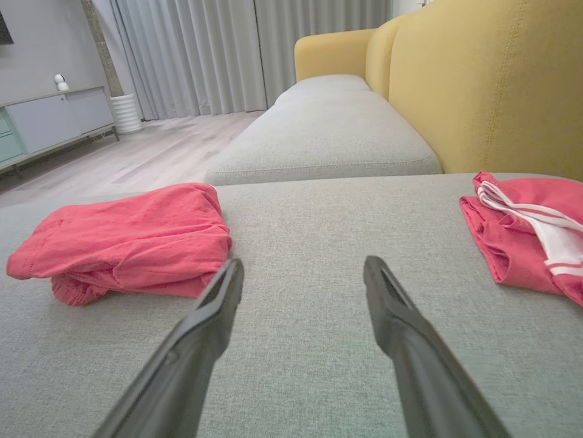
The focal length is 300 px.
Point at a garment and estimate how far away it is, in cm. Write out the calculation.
Position in the image: (146, 242)
Opposite edges: (14, 252), (230, 237)
Size in the image = √((230 − 14)² + (252 − 237)²) = 217 px
Actual size ≈ 17.5 cm
Depth = focal length × actual size / size in the image = 300 × 17.5 / 217 = 24.2 cm
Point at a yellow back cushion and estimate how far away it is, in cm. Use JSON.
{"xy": [532, 79], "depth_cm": 47.5}
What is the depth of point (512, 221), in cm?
27.2
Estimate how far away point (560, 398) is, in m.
0.163
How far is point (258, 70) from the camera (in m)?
3.543
